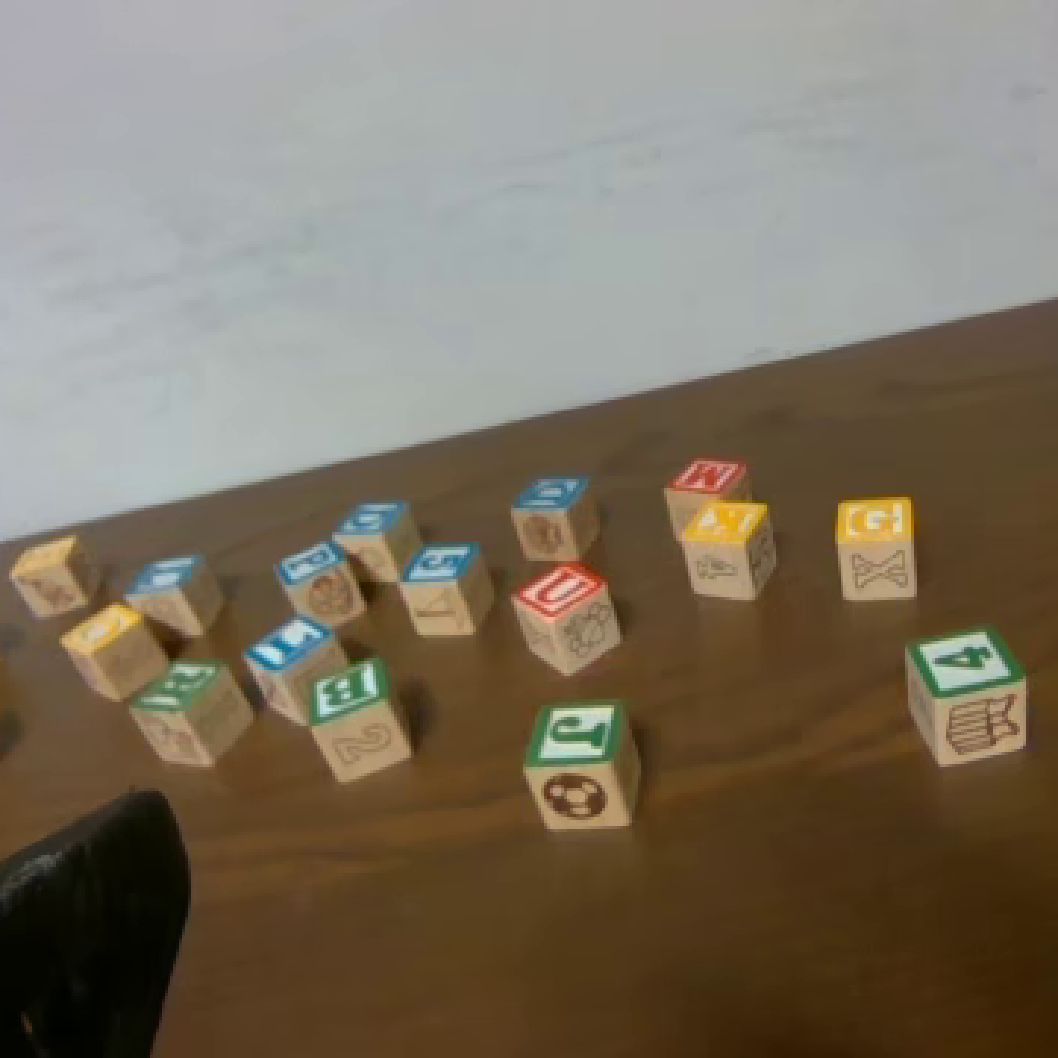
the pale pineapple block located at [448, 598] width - 4.0 centimetres.
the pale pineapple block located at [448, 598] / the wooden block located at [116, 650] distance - 15.9 centimetres.
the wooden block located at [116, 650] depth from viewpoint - 43.6 centimetres.
